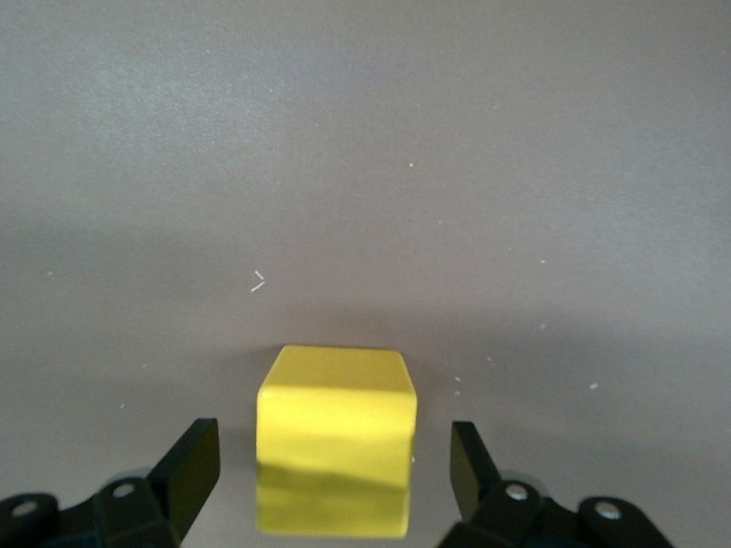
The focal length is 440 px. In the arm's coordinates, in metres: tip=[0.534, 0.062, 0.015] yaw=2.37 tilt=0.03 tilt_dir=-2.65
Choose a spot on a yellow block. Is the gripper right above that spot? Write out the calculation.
Yellow block: pixel (335, 450)
Where the gripper would land: (339, 436)
Offset right in the image ≈ -0.001 m
Offset up in the image ≈ 0.008 m, after correcting for the viewing angle (in raw pixels, the point is below the landing spot)
Image right, in the arm's axes = (cos(yaw), sin(yaw)) = (cos(2.37), sin(2.37)) = (-0.717, 0.697)
Image up, in the arm's axes = (-sin(yaw), cos(yaw)) = (-0.697, -0.717)
Move = offset right × image right + offset up × image up = -0.001 × (-0.717, 0.697) + 0.008 × (-0.697, -0.717) = (-0.005, -0.006) m
Goal = tip + move = (0.534, 0.062) + (-0.005, -0.006) = (0.529, 0.056) m
Distance to move = √((-0.005)² + (-0.006)²) = 0.008 m
Lined up (within 0.02 m)? 0.008 < 0.02, so yes
